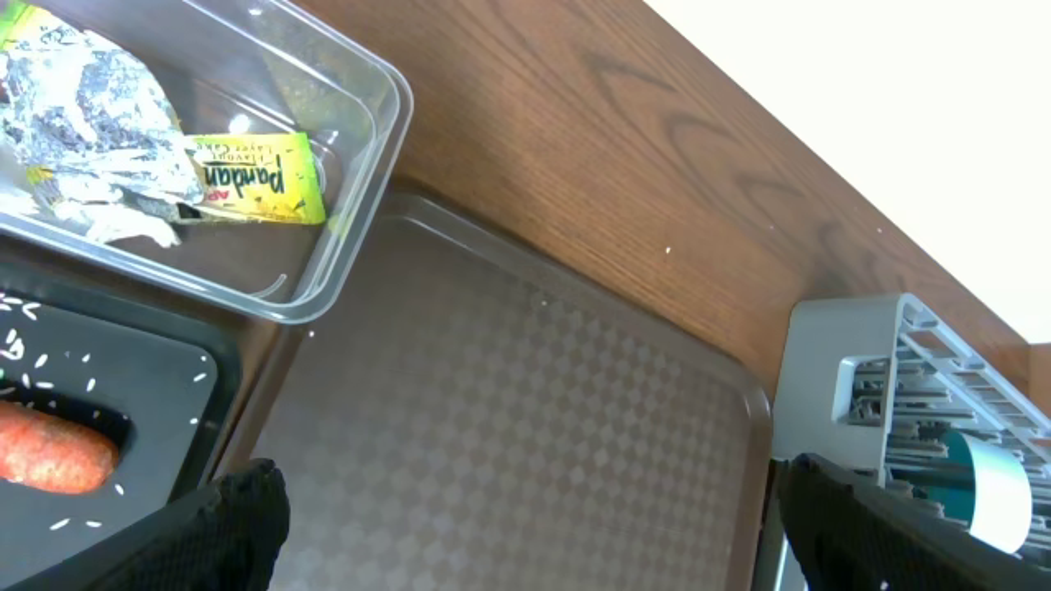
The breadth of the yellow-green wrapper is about 60 millimetres.
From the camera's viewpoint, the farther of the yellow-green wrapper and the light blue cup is the light blue cup.
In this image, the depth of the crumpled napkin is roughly 236 millimetres.
